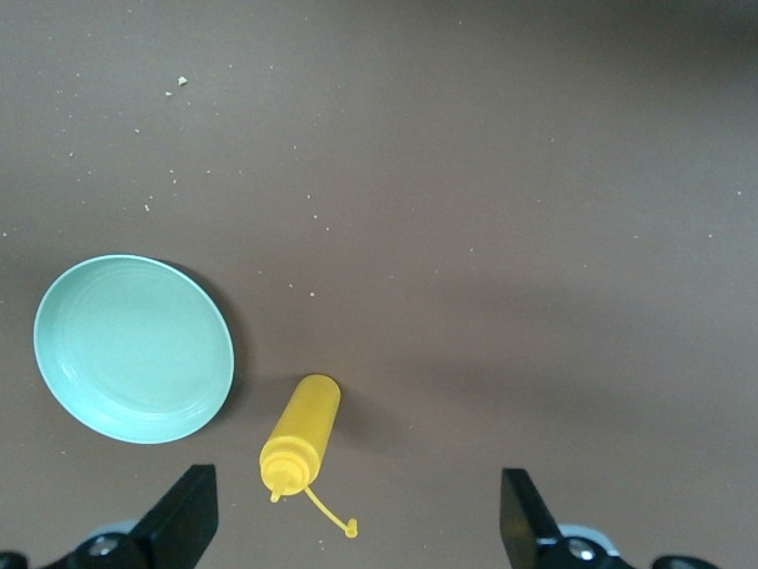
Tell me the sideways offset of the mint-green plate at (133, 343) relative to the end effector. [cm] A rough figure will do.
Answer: left: 26 cm
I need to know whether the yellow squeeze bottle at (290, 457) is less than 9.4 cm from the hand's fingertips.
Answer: no
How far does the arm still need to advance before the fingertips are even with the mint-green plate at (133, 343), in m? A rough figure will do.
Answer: about 0.33 m
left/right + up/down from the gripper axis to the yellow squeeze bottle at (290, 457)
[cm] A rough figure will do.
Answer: left: 6 cm; down: 8 cm
